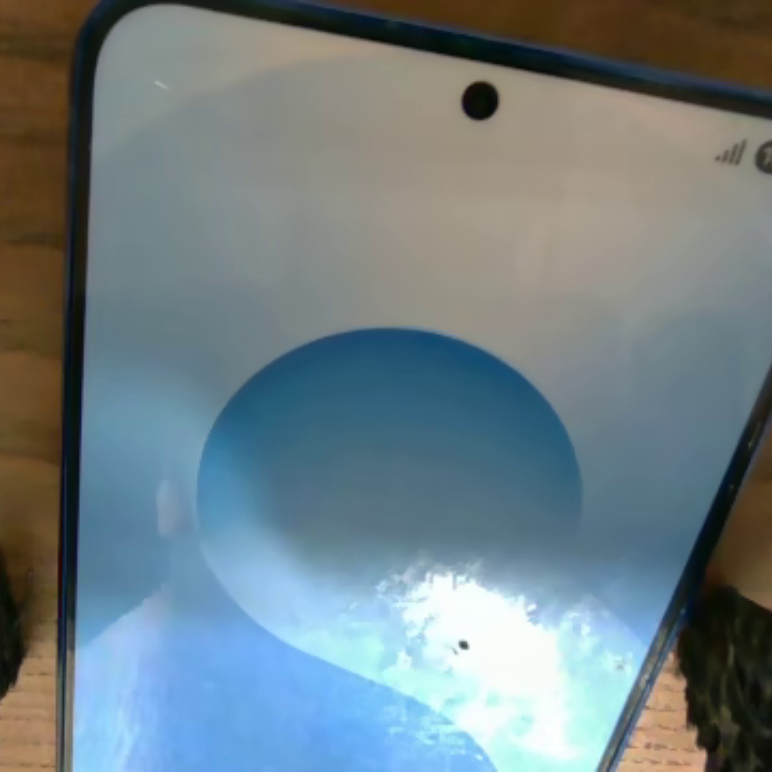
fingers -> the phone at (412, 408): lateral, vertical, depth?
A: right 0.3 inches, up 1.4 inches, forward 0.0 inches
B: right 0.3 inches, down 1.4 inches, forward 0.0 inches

A: right 0.3 inches, up 1.4 inches, forward 0.0 inches

